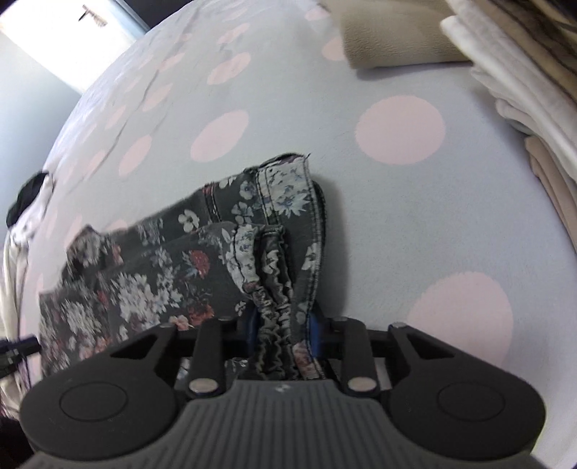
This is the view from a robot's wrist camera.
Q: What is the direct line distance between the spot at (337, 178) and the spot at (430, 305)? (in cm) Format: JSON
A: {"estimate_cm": 10.8}
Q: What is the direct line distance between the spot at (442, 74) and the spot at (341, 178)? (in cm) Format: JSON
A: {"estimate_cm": 15.2}
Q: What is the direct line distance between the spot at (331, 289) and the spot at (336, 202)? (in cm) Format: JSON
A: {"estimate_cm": 6.0}
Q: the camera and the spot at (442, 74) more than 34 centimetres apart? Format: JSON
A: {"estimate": false}
